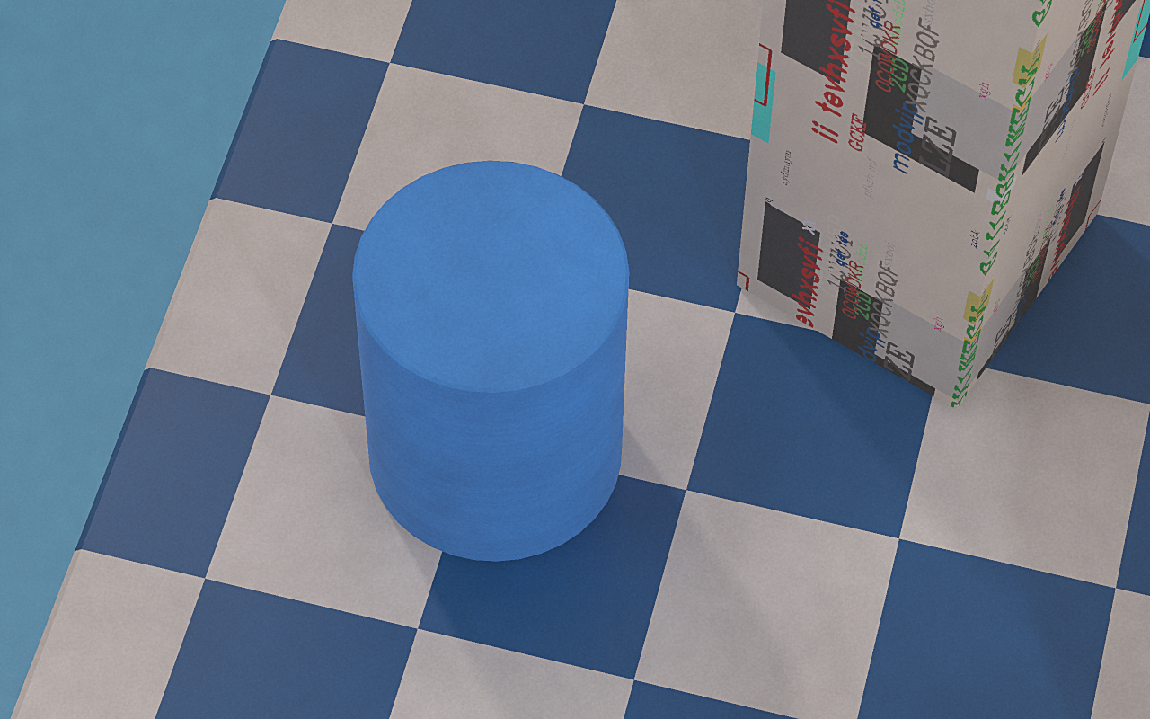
Is pixel (668, 261) more remote from the camera than the cylinder at (492, 358)? Return a boolean.
Answer:
true
depth of pixel (1138, 441)
(in millimetres)
Answer:
roughly 798mm
Is pixel (972, 177) nearer to the point the photo was taken from than pixel (1107, 194)? Return a boolean.
Answer:
true
Estimate the distance from the camera to pixel (1023, 545). (in millimetres)
Answer:
roughly 782mm
Find the depth of pixel (279, 642). (in millimetres)
Answer:
roughly 767mm
From where this photo was taken, how far away is pixel (427, 528), in millimetres?
Answer:
roughly 773mm
